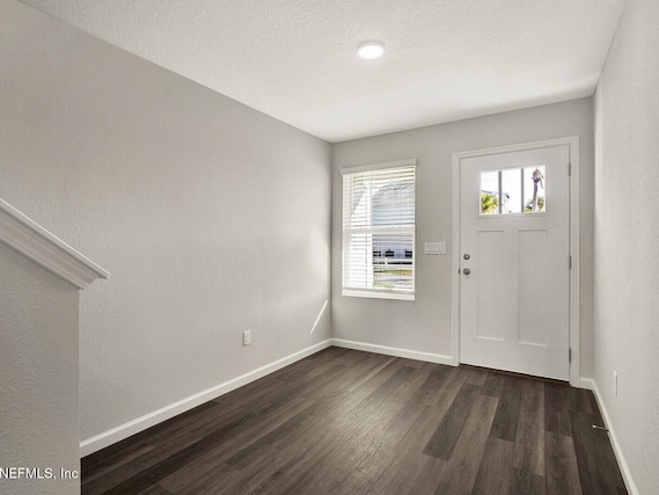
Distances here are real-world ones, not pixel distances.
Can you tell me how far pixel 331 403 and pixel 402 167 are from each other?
8.25ft

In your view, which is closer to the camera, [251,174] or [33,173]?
[33,173]

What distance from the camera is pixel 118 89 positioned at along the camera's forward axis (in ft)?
7.54

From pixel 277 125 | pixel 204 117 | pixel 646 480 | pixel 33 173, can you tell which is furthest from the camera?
pixel 277 125

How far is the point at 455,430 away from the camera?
243 centimetres

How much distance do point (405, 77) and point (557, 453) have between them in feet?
8.63

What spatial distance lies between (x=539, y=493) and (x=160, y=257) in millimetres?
2559

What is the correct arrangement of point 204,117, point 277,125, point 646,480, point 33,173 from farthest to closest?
1. point 277,125
2. point 204,117
3. point 33,173
4. point 646,480

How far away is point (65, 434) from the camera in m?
1.05

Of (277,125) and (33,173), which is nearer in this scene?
(33,173)

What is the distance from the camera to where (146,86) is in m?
2.46

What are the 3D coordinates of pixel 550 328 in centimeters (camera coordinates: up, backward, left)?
(-71, -329, -194)

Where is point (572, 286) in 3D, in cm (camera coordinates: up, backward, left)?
(-34, -320, -207)

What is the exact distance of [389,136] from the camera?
13.5 feet

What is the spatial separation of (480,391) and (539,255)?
131 cm

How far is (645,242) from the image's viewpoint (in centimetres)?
158

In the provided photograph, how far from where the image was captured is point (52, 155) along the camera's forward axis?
199 centimetres

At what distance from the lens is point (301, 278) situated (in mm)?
3954

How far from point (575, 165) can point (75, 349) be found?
368 cm

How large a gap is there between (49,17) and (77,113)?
0.49 m

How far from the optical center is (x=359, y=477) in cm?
194

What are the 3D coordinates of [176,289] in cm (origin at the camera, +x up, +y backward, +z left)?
(-30, -264, 110)

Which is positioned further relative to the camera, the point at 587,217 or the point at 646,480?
the point at 587,217
